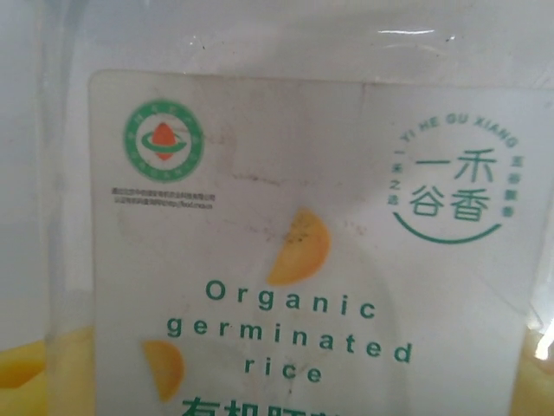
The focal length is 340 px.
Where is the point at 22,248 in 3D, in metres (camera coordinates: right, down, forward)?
(-0.112, 0.018, 0.148)

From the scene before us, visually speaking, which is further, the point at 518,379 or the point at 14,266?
the point at 14,266

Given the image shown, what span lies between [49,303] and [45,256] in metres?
0.021

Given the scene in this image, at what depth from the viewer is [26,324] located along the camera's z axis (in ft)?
0.497

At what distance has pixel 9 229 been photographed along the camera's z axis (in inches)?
5.88

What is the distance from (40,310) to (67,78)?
0.328 ft

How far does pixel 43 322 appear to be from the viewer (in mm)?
148

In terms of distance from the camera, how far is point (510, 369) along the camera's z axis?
0.203ft

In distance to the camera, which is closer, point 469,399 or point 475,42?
point 469,399

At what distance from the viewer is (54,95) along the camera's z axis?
136 millimetres

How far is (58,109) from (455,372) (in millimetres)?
162

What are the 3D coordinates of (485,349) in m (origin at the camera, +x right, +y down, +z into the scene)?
(0.043, 0.029, 0.070)

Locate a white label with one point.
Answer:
(303, 261)

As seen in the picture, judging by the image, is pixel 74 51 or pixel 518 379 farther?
pixel 74 51

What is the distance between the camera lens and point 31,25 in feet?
0.451

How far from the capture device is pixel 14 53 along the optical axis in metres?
0.141

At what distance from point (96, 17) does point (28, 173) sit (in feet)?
0.232

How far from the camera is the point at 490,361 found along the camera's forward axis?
6.5 cm
